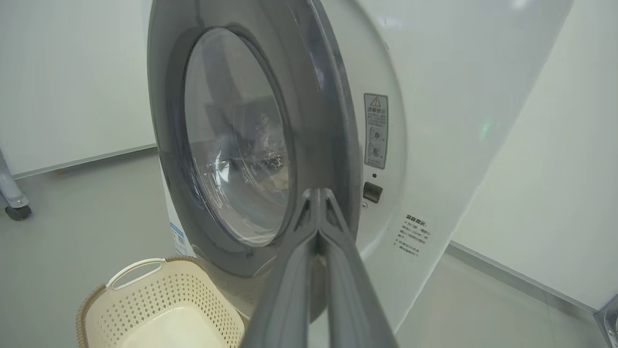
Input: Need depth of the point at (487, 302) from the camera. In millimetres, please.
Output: 708
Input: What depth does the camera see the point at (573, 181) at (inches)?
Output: 24.5
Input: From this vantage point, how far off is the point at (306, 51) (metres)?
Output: 0.144
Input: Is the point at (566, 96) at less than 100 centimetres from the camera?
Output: Yes.
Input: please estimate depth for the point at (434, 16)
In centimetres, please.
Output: 19.8
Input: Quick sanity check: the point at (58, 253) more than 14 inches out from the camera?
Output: Yes.
